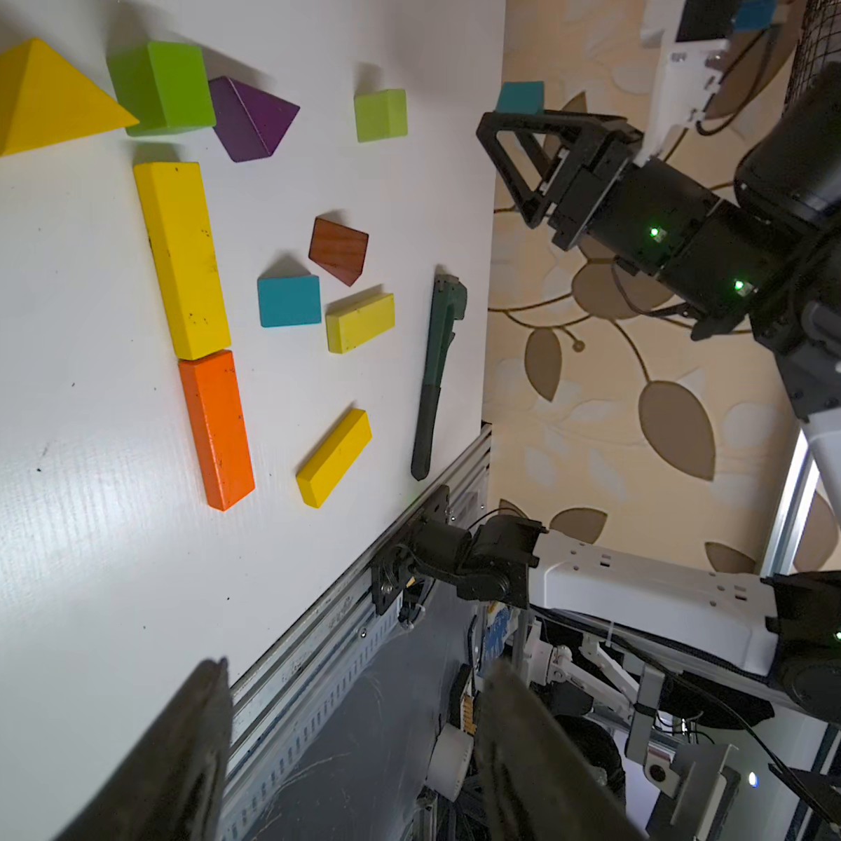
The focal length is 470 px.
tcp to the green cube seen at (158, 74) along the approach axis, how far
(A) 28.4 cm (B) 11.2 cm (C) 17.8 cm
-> (C) 17.8 cm
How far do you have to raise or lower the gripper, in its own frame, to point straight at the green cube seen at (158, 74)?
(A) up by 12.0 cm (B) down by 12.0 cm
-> (A) up by 12.0 cm
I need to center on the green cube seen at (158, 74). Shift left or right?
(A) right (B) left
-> (B) left
